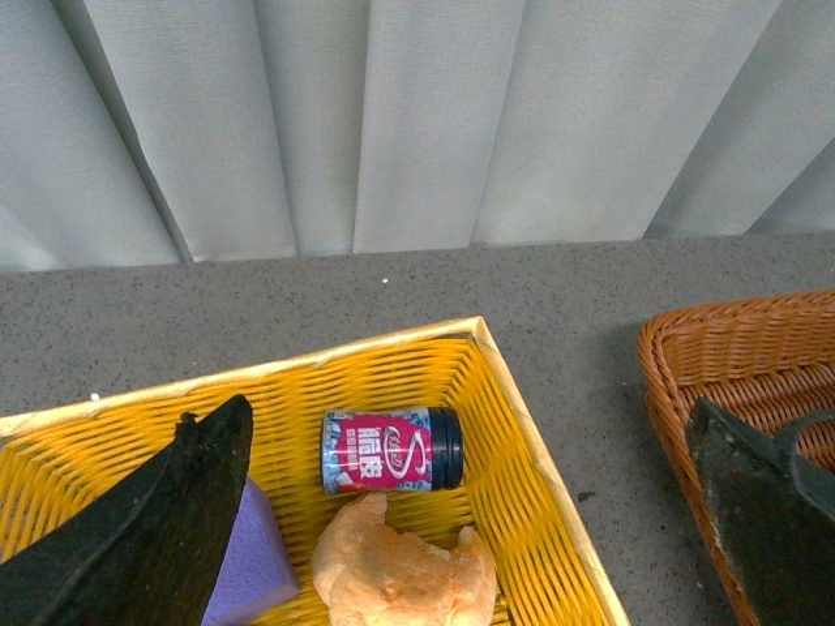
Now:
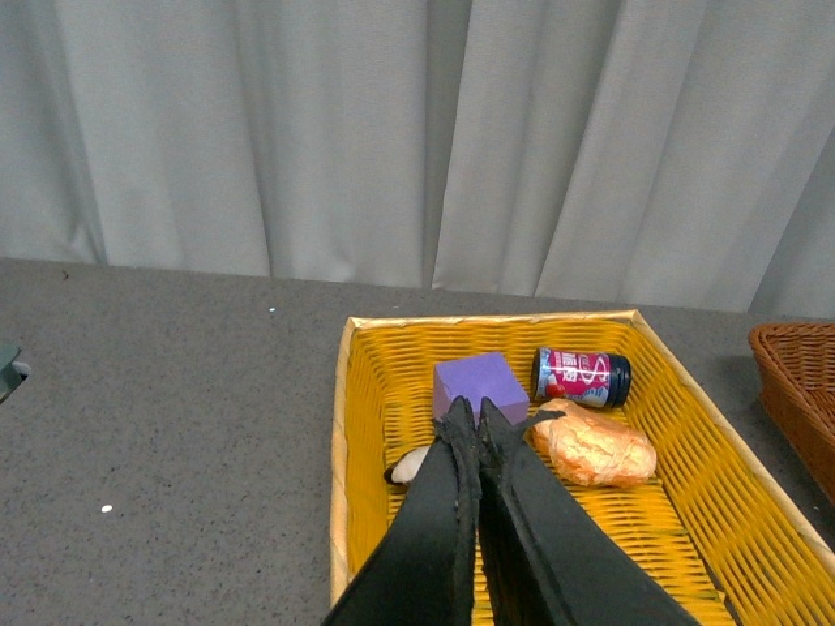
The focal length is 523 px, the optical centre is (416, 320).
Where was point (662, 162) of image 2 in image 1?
[521, 45]
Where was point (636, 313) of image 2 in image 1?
[480, 323]
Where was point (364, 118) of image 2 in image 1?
out of view
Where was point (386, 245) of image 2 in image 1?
[88, 216]
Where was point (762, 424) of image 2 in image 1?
[647, 449]
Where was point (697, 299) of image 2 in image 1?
[578, 230]
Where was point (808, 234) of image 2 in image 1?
[728, 132]
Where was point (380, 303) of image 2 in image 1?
[106, 305]
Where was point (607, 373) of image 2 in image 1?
[427, 460]
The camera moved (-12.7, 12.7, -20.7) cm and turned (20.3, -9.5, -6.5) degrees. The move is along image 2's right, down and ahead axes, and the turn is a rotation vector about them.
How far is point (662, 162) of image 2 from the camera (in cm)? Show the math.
Same point in image 1: (521, 45)
Lens distortion: small
Without the rotation = (521, 45) rotated by (-20.3, 9.5, 6.5) degrees = (618, 261)
Parallax in y = 261 − 162 = 99 px
Pixels from centre = 261 − 320 = -59 px
Depth = (focal length × move down − pixels from centre × move ahead) / parallax = (523 × 12.7 − (-59) × (-20.7)) / 99 = (6642.1 − 1221.3) / 99 = 5420.8 / 99 = 54.8 cm
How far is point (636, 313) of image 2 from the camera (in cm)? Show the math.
Same point in image 1: (480, 323)
Lens distortion: small
Without the rotation = (480, 323) rotated by (-20.3, 9.5, 6.5) degrees = (567, 534)
Parallax in y = 534 − 313 = 221 px
Pixels from centre = 534 − 320 = 214 px
Depth = (focal length × move down − pixels from centre × move ahead) / parallax = (523 × 12.7 − 214 × (-20.7)) / 221 = (6642.1 − (-4429.8)) / 221 = 11071.9 / 221 = 50.1 cm
